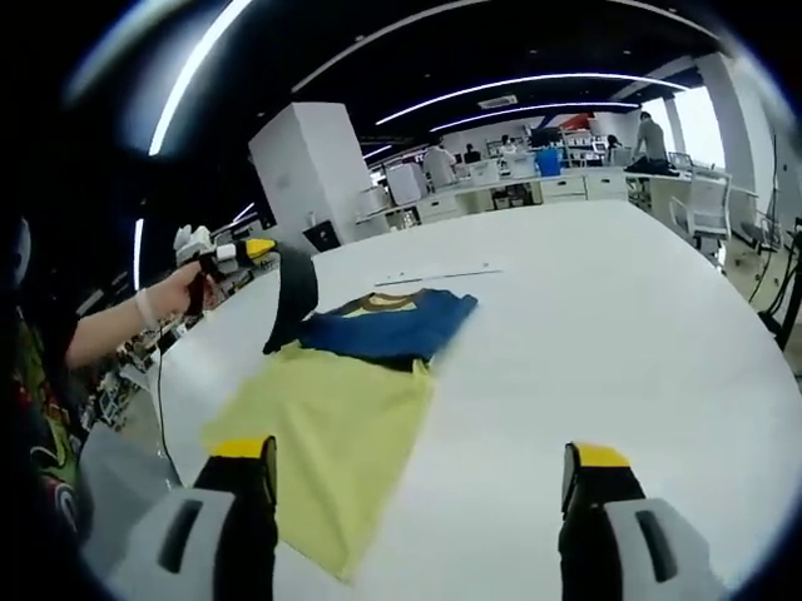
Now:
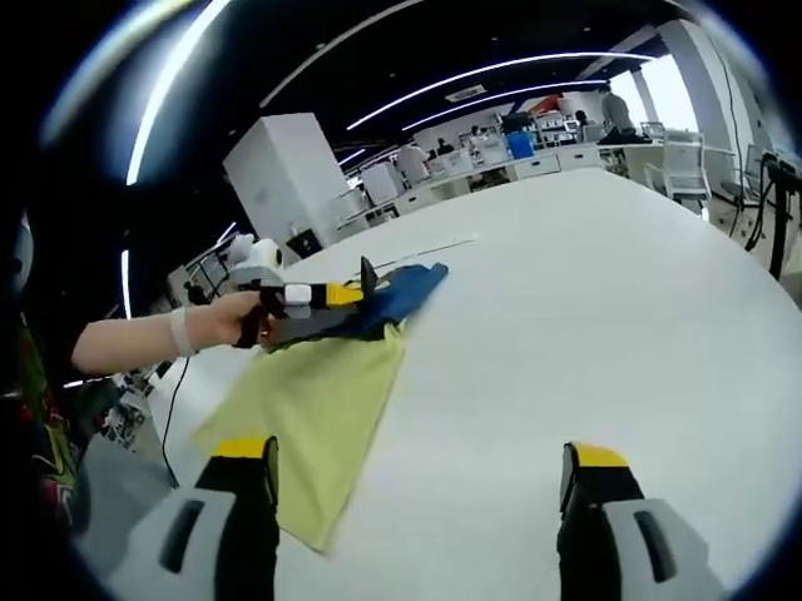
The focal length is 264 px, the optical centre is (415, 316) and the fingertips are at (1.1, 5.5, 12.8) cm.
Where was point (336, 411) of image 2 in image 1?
[360, 441]
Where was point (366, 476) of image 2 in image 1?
[392, 515]
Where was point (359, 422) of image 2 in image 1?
[384, 458]
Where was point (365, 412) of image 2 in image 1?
[391, 449]
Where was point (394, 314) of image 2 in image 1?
[422, 350]
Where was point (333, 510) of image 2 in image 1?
[358, 546]
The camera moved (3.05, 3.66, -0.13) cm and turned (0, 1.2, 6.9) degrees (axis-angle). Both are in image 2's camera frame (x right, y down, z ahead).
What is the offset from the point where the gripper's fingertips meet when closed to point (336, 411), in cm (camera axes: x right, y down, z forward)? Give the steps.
Match in image 1: (360, 441)
Lens distortion: too large to triangulate
Depth by eye: about 21.9 cm
Right of the camera: about -7.1 cm
Down from the camera: about 8.5 cm
Offset = (right, down, depth) - fingertips = (-7.1, 8.5, 21.9) - (1.1, 5.5, 12.8) = (-8.2, 3.0, 9.1) cm
If I closed now, would that point be between the fingertips? no
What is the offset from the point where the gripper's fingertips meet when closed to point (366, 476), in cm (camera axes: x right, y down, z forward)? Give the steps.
Match in image 1: (392, 515)
Lens distortion: too large to triangulate
Depth by eye: about 15.3 cm
Right of the camera: about -3.3 cm
Down from the camera: about 10.8 cm
Offset = (right, down, depth) - fingertips = (-3.3, 10.8, 15.3) - (1.1, 5.5, 12.8) = (-4.4, 5.3, 2.5) cm
If I closed now, would that point be between the fingertips? no
